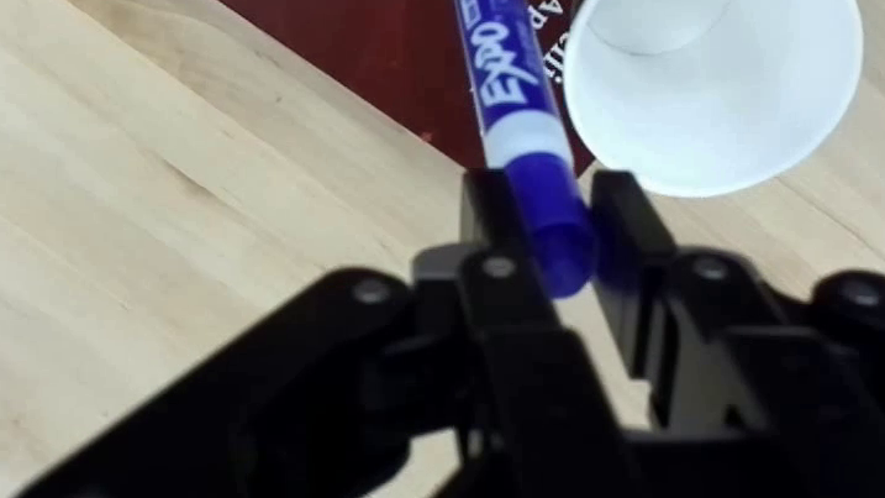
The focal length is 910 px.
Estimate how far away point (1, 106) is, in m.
0.46
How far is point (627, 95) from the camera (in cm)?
33.8
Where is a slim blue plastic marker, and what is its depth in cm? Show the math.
Position in the image: (525, 145)
Endpoints: (481, 127), (555, 106)
Size in pixels = √((555 − 481)² + (127 − 106)²) = 77 px
Actual size ≈ 1.6 cm
Distance = focal length × actual size ÷ size in pixels = 910 × 1.6 ÷ 77 = 18.9 cm
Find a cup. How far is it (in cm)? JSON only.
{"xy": [711, 79], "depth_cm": 33.8}
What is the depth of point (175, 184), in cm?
47.2
